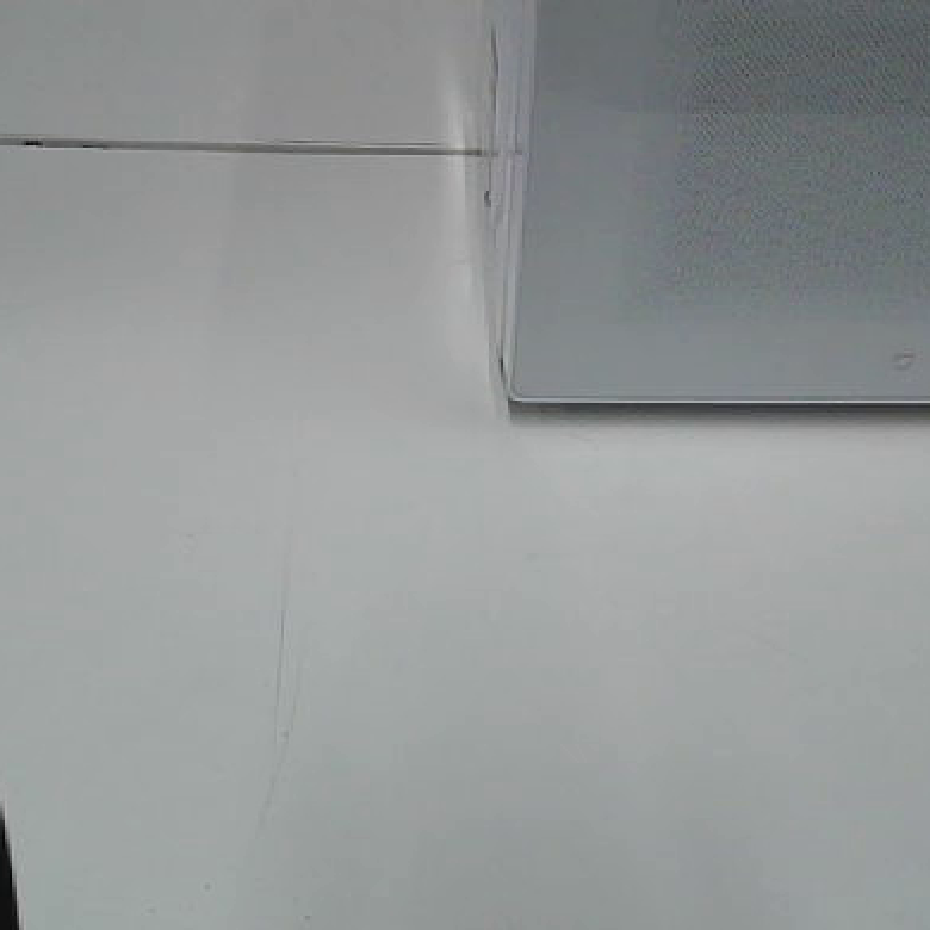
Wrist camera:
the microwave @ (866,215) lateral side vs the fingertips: right
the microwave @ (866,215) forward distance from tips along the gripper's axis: 37.6 cm
